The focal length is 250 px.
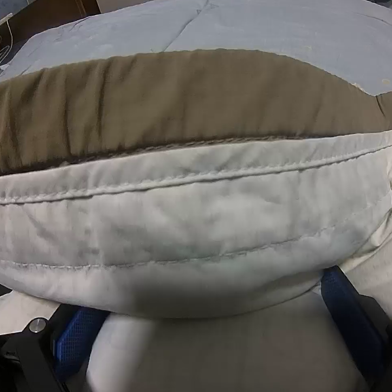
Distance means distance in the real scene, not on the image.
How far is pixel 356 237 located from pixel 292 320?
0.157ft

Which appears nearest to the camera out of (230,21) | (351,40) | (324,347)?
(324,347)

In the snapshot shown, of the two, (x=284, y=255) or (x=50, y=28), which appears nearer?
(x=284, y=255)

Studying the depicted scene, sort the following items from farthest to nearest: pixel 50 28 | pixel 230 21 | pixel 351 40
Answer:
pixel 50 28, pixel 230 21, pixel 351 40

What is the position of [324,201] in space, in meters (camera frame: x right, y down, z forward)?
(0.053, 0.002, 0.093)

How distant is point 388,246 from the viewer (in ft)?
0.337

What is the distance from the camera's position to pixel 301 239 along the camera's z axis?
9.0 centimetres

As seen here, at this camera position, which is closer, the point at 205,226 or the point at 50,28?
the point at 205,226

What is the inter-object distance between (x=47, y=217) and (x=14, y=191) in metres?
0.022

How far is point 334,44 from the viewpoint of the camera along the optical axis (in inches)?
11.09

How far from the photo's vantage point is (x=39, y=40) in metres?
0.739

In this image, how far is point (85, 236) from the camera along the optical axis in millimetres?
86

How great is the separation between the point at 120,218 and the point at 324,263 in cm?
8.4

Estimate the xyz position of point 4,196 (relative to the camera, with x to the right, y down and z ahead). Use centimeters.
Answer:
(-8.5, -0.1, 8.6)

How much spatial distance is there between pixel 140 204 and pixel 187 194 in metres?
0.017

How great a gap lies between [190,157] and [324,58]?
29.5 cm

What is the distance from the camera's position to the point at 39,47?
2.180 ft

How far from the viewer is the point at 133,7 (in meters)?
0.614

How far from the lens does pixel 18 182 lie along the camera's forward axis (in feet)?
0.280

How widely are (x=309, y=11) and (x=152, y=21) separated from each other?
0.344 m

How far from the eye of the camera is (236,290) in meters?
0.090

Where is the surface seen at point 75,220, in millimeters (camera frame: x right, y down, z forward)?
(-46, 9, 86)
